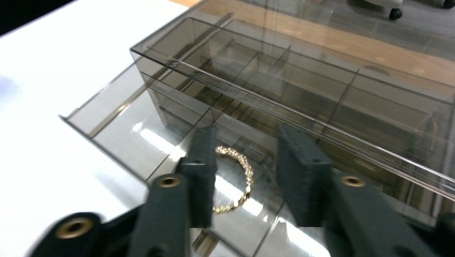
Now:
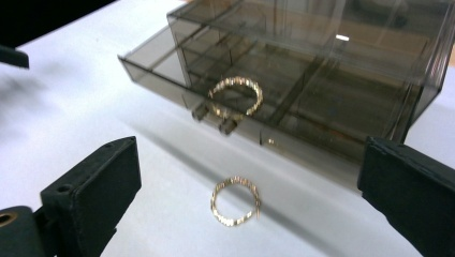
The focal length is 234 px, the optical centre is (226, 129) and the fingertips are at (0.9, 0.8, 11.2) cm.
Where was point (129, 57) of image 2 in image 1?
[73, 115]
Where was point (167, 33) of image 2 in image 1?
[133, 71]
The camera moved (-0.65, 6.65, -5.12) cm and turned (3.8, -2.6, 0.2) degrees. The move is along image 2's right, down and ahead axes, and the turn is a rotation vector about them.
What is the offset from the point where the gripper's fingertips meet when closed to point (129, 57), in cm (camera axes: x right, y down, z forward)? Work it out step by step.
Same point in image 1: (73, 115)
Lens distortion: small
With the camera's turn undone = (73, 115) rotated by (-3.8, 2.6, -0.2) degrees = (88, 131)
Parallax in y = 131 − 57 = 74 px
Pixels from centre = 131 − 129 = 2 px
Depth = (focal length × move down − pixels from centre × move ahead) / parallax = (234 × 6.65 − 2 × (-5.12)) / 74 = (1556.1 − (-10.24)) / 74 = 1566.34 / 74 = 21.2 cm
Right of the camera = (x − centre x) × depth / focal length = (129 − 226) × 21.2 / 234 = -8.8 cm
Down from the camera = (y − centre y) × depth / focal length = (57 − 129) × 21.2 / 234 = -6.5 cm
From the fingertips = (right, down, depth) − fingertips = (-8.8, -6.5, 21.2) − (0.9, 0.8, 11.2) = (-9.7, -7.3, 10.0) cm
Between the fingers? no
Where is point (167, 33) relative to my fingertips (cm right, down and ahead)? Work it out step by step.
Same point in image 1: (133, 71)
Lens distortion: small
With the camera's turn undone = (133, 71) rotated by (-3.8, 2.6, -0.2) degrees = (146, 88)
Parallax in y = 88 − 33 = 55 px
Pixels from centre = 88 − 129 = -41 px
Depth = (focal length × move down − pixels from centre × move ahead) / parallax = (234 × 6.65 − (-41) × (-5.12)) / 55 = (1556.1 − 209.92) / 55 = 1346.18 / 55 = 24.5 cm
Right of the camera = (x − centre x) × depth / focal length = (167 − 226) × 24.5 / 234 = -6.2 cm
Down from the camera = (y − centre y) × depth / focal length = (33 − 129) × 24.5 / 234 = -10.1 cm
From the fingertips = (right, down, depth) − fingertips = (-6.2, -10.1, 24.5) − (0.9, 0.8, 11.2) = (-7.1, -10.9, 13.3) cm
Between the fingers? no
